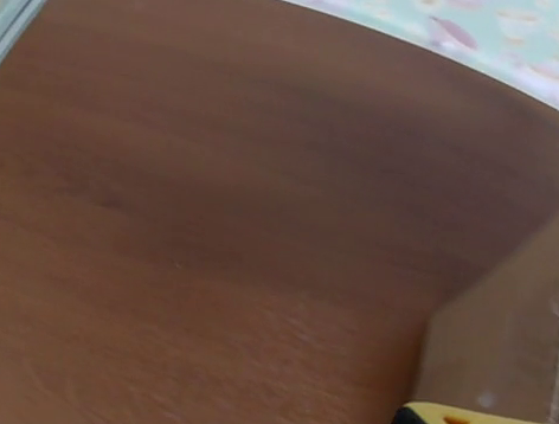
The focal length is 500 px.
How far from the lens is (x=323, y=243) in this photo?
1.178 ft

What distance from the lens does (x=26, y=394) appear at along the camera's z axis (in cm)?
26.4

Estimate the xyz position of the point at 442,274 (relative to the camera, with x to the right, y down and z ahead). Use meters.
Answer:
(0.128, 0.048, 0.370)

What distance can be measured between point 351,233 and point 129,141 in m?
0.179

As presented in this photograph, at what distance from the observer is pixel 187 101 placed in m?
0.392

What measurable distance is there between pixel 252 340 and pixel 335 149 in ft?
0.549

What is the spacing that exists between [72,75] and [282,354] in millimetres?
277

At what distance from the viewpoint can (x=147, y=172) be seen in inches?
13.93

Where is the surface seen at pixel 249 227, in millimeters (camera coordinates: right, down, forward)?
(-21, 11, 352)

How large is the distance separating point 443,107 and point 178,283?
0.299m

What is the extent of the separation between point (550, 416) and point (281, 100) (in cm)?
32.5

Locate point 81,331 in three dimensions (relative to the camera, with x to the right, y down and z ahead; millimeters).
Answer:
(-122, 77, 292)

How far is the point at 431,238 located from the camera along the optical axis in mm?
382

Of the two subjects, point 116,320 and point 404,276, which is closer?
point 116,320

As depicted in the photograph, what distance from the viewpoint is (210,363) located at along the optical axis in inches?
11.91

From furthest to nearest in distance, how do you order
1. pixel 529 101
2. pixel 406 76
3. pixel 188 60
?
pixel 529 101 > pixel 406 76 > pixel 188 60

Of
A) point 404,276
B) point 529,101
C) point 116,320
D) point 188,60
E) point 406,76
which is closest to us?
point 116,320

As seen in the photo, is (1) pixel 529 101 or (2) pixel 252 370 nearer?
(2) pixel 252 370

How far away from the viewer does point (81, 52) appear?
393 mm

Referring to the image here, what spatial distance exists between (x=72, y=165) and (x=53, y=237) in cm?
5.9

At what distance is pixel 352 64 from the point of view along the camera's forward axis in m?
0.451

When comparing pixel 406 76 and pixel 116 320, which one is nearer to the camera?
pixel 116 320

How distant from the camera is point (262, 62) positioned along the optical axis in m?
0.427
